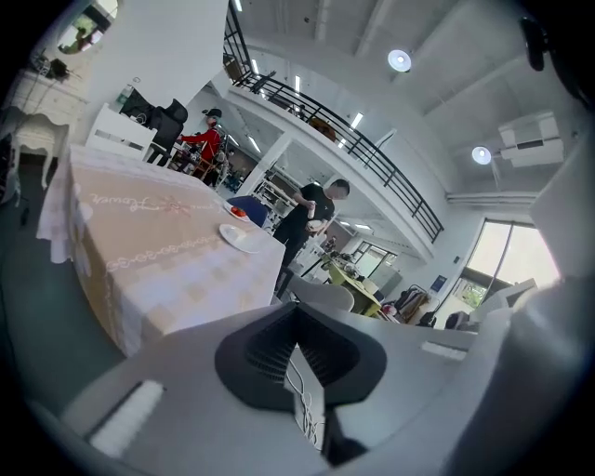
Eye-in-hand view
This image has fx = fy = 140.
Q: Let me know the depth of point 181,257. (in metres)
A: 0.21 metres.
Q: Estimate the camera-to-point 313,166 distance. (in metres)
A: 3.81 metres.
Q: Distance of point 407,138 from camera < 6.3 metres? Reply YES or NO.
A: YES.
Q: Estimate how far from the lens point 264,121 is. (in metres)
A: 2.79 metres.
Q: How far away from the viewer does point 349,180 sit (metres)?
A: 2.97 metres.
